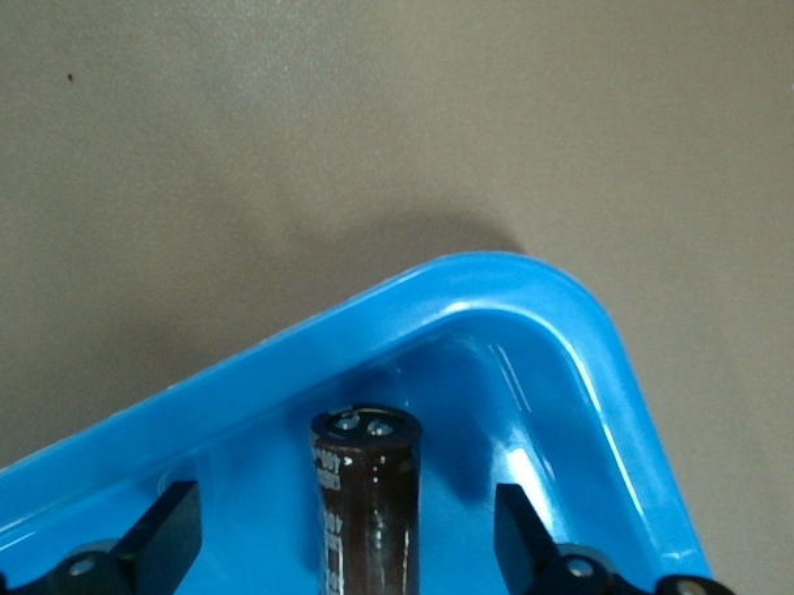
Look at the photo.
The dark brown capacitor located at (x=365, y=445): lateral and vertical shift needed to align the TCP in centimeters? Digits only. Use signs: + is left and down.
(-0.7, -3.5)
